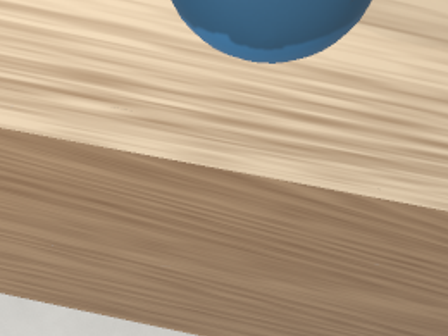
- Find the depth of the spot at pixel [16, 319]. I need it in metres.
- about 0.67 metres
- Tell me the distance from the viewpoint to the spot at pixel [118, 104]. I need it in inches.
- about 11 inches
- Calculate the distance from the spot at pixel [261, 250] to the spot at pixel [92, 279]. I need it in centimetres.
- about 8 centimetres
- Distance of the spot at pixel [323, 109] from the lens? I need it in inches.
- about 11 inches
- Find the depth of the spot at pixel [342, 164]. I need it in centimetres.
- about 31 centimetres
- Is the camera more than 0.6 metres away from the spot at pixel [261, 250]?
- nope
